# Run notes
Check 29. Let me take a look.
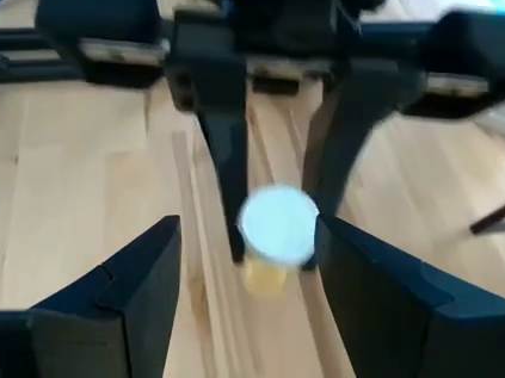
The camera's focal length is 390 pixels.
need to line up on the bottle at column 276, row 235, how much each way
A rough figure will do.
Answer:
10 mm right, 15 mm down.
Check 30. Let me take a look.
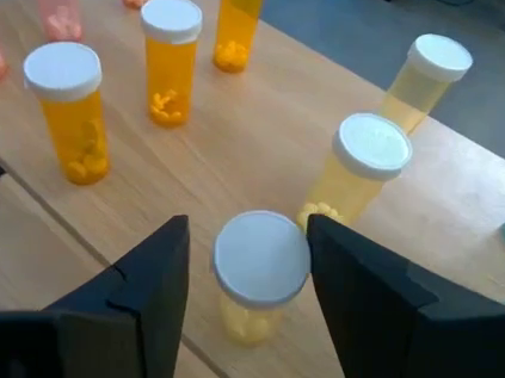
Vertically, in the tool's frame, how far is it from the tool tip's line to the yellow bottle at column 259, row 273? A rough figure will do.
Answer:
6 mm down.
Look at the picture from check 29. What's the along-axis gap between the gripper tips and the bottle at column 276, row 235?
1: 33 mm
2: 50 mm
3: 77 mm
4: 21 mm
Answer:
4
